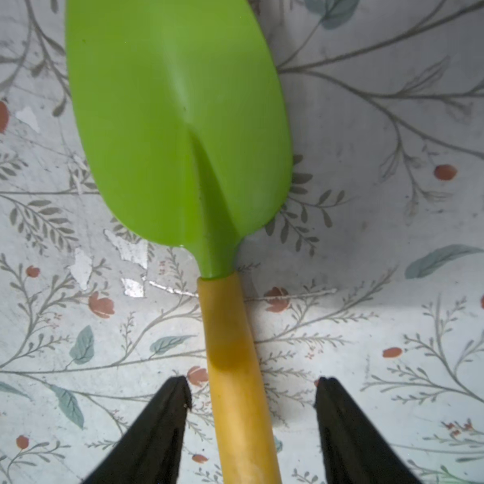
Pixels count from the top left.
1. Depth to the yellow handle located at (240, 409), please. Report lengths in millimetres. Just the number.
112
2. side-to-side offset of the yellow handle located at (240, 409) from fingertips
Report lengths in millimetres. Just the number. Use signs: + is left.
6
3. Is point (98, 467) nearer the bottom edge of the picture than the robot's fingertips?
yes
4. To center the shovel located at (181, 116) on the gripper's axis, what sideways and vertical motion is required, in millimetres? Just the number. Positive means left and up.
26, 81
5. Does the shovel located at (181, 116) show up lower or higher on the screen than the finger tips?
higher
